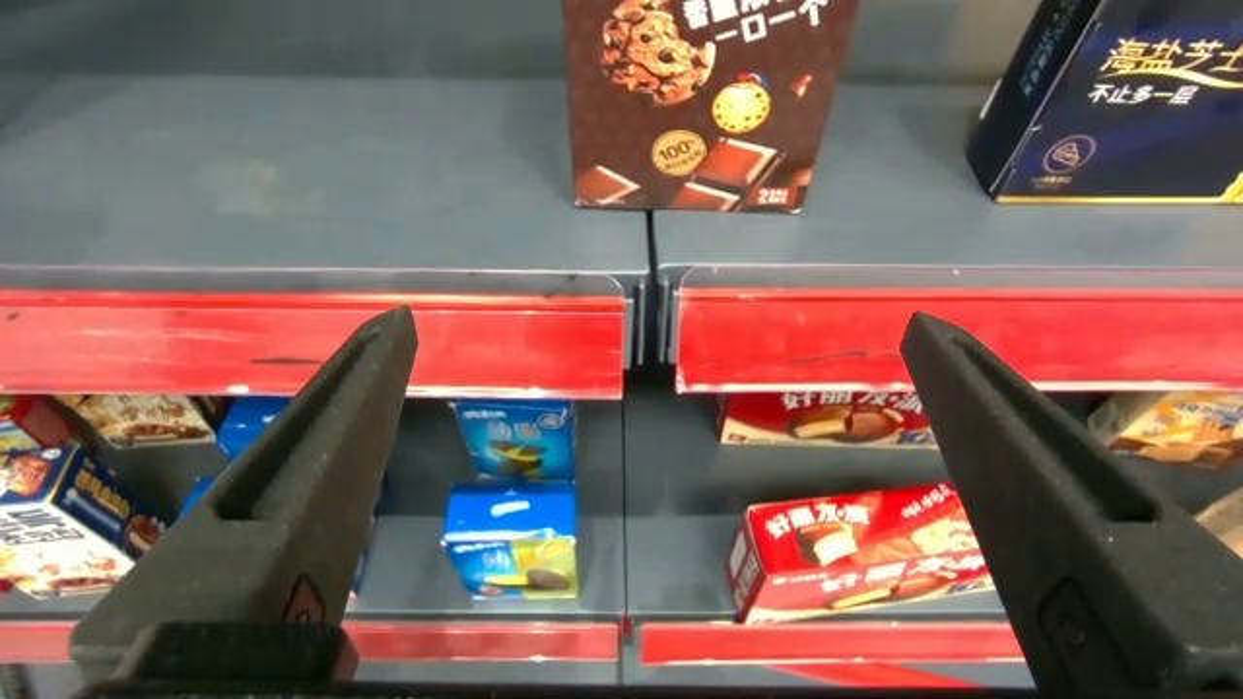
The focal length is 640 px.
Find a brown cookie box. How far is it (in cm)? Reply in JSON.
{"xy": [702, 74], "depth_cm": 21.3}
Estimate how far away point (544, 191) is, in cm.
26.4
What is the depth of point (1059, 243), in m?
0.24
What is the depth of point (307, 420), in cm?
9.1
